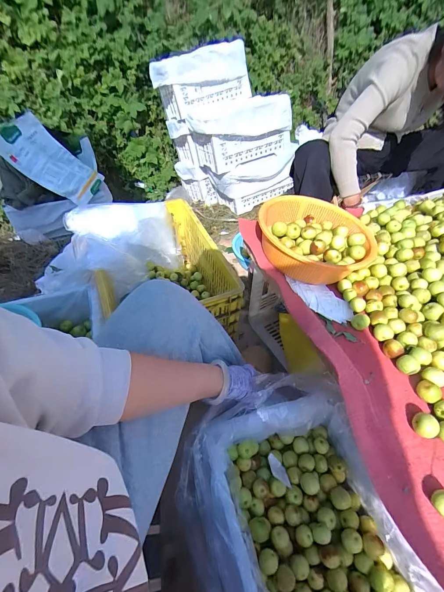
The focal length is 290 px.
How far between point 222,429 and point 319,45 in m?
2.621

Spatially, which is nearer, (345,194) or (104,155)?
(345,194)

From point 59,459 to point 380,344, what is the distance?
541 mm

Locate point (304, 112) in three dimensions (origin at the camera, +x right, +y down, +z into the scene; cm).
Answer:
(62.4, -138.9, 215.2)

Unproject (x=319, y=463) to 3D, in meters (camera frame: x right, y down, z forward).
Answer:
(0.201, 0.345, 0.587)

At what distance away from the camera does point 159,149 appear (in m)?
1.755

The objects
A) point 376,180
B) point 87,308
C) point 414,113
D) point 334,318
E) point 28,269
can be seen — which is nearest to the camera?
point 334,318

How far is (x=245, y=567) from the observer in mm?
424

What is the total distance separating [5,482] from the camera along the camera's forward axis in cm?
17.8

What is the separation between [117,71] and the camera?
4.712 feet

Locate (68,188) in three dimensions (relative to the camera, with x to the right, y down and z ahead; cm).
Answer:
(-65.9, -46.2, 122.3)

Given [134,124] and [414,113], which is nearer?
[414,113]

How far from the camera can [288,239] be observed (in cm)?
66.1

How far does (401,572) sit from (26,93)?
2.087 metres

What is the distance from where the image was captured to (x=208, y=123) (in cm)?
123.6

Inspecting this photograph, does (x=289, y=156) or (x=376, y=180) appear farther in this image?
(x=289, y=156)

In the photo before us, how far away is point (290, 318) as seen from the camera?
2.481ft

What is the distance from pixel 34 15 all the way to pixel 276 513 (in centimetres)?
195.4

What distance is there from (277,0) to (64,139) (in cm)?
151.3

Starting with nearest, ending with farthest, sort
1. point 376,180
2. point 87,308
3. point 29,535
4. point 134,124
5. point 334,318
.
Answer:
1. point 29,535
2. point 334,318
3. point 87,308
4. point 376,180
5. point 134,124

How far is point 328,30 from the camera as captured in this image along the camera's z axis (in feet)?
6.543

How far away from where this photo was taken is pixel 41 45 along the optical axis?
4.241 ft

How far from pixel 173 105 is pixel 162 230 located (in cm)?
92.0
